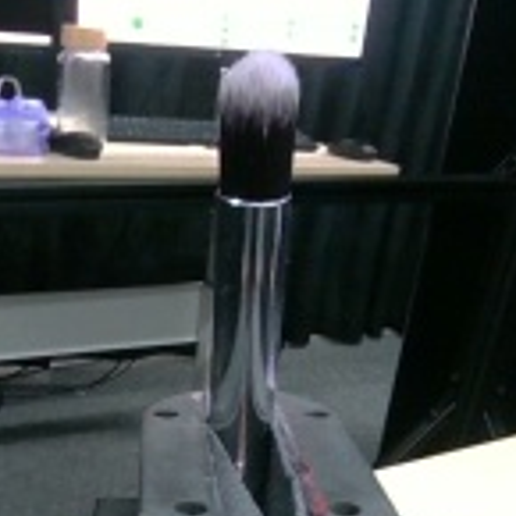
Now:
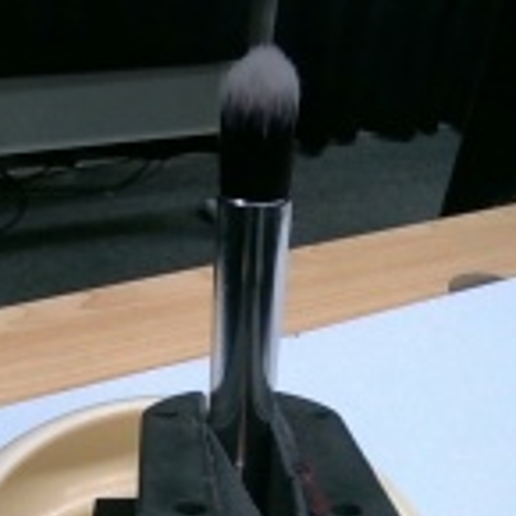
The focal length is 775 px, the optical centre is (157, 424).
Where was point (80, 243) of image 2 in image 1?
[52, 440]
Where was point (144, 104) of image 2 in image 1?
[114, 319]
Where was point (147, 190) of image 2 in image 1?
[116, 389]
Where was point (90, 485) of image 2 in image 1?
out of view
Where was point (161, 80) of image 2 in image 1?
[131, 298]
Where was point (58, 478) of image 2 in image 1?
out of view
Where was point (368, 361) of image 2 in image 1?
out of view
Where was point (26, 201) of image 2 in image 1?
[2, 398]
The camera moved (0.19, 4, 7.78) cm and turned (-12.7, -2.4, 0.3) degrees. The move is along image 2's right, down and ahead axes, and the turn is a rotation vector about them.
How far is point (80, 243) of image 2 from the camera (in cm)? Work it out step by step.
Match in image 1: (52, 440)
Lens distortion: small
With the camera's turn undone = (52, 440) rotated by (12.7, 2.4, -0.3) degrees = (83, 267)
Disparity in y = 267 - 243 = 24 px
Pixels from centre = 267 - 424 = -157 px
Depth = (focal length * move down - pixels from centre * move ahead) / disparity = (775 * 4 - (-157) * 7.78) / 24 = (3100 - (-1221.46)) / 24 = 4321.46 / 24 = 180.1 cm
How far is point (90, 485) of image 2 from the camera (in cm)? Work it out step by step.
Match in image 1: out of view, so can't triangulate
Depth by eye ≈ 17.2 cm
